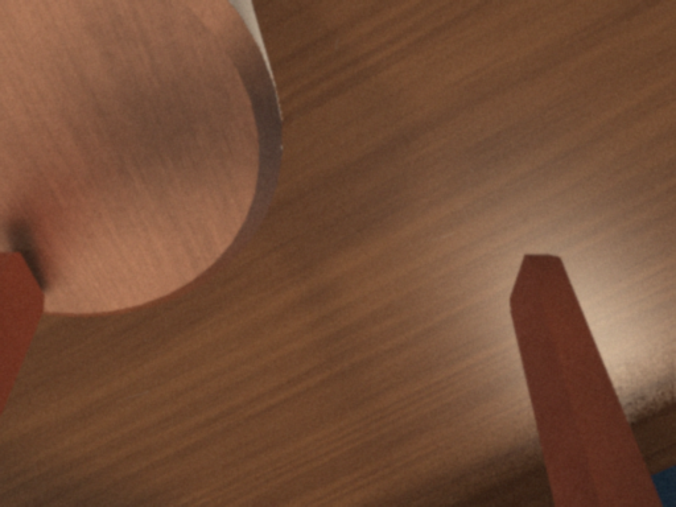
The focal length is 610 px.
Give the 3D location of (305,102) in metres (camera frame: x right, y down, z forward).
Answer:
(-0.012, -0.054, 0.217)

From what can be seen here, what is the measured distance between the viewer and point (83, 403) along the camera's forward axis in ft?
0.90

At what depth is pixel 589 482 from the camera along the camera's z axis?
68 millimetres

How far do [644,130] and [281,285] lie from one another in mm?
162

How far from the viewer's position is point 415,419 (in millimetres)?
320

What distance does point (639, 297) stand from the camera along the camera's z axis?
0.30 metres

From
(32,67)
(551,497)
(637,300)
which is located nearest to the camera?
(32,67)

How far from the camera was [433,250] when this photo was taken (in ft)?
0.86

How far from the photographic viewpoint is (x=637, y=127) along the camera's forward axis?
0.25 meters

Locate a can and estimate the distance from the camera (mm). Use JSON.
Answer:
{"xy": [132, 145], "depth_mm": 90}

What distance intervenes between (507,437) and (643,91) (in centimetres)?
19.8

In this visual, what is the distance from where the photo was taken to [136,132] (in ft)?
0.29

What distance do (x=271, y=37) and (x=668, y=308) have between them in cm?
23.8

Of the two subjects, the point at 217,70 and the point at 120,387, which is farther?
the point at 120,387

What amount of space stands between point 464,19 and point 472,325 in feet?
0.47

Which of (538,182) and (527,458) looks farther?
(527,458)

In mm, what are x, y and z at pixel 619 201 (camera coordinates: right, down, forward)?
(123, -23, 266)

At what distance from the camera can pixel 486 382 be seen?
314 millimetres
